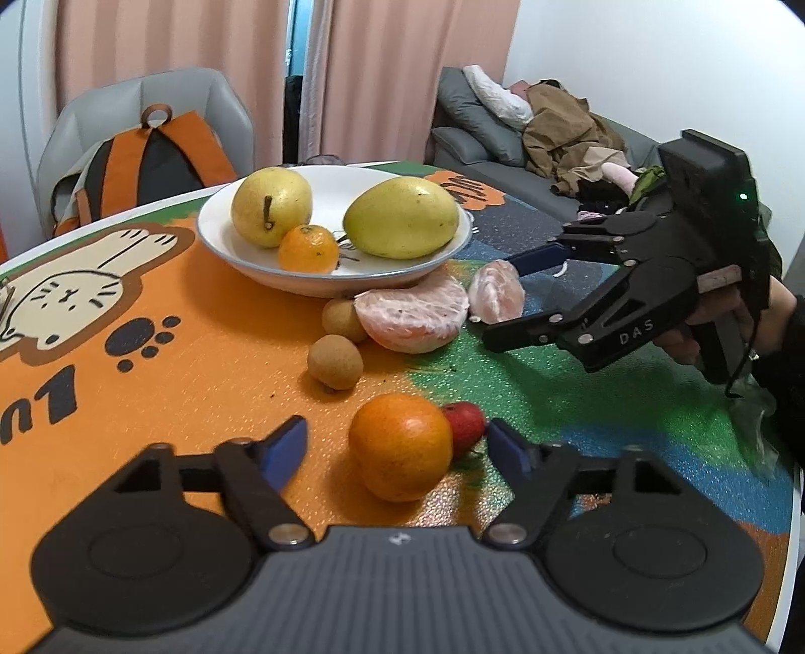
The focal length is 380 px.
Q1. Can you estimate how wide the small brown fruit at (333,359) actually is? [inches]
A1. 1.1 in

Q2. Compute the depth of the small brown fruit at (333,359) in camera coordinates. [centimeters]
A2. 17.5 cm

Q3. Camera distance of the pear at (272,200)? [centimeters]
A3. 22.1 cm

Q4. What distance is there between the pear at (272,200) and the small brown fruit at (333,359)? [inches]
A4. 4.7 in

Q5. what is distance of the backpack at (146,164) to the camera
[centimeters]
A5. 48.7 cm

